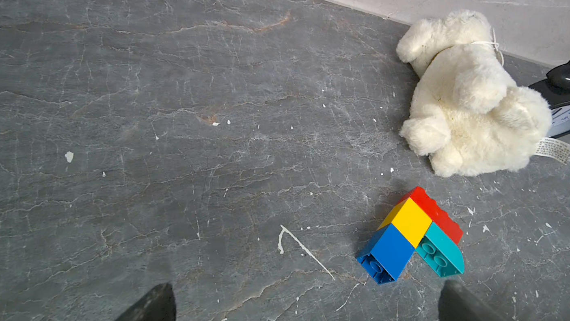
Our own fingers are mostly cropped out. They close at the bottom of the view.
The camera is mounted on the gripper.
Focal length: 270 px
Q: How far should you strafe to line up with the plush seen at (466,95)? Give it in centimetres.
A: 16.2 centimetres right.
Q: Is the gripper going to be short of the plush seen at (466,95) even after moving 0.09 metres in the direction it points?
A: Yep.
